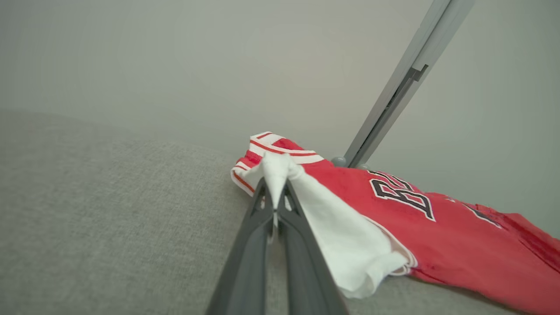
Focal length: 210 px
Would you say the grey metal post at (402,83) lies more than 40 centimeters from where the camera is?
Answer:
Yes.
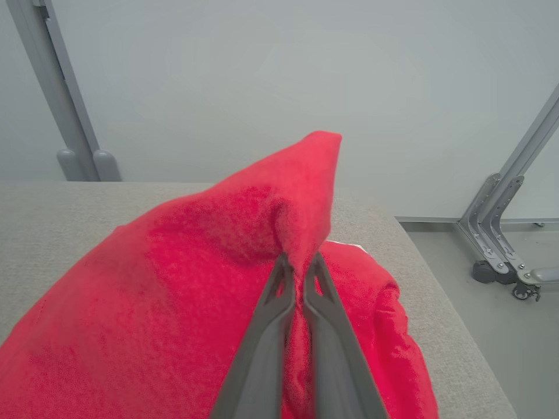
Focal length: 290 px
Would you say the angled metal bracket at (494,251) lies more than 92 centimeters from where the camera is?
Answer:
No.
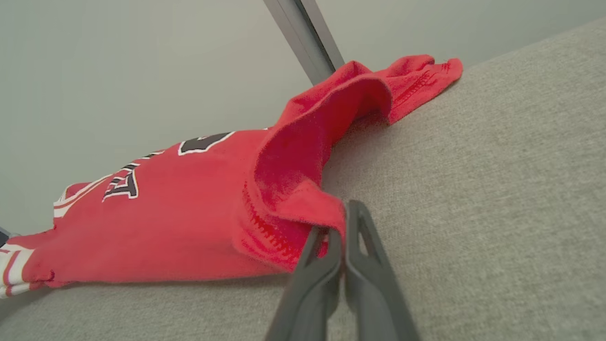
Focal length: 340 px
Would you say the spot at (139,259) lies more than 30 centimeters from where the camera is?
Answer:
No.
